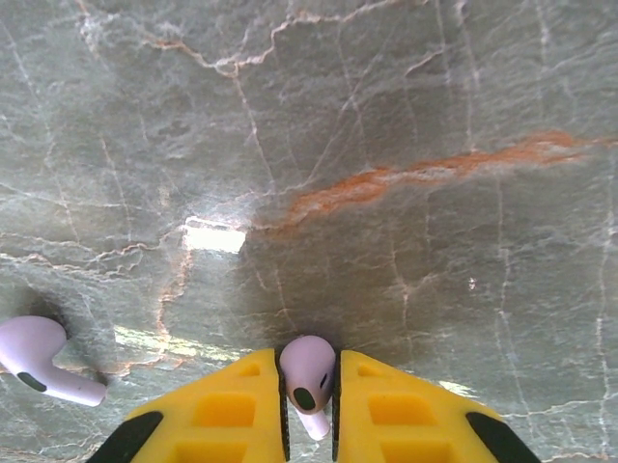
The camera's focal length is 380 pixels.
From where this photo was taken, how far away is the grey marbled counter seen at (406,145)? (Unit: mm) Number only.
69
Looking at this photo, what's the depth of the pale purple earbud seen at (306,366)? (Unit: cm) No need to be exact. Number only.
8
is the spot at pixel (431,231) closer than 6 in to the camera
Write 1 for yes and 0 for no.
1
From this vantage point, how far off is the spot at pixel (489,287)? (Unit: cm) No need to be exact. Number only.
8
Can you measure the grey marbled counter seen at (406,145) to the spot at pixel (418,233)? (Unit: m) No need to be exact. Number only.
0.02
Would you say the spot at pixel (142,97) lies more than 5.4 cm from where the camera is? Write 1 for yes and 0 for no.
1
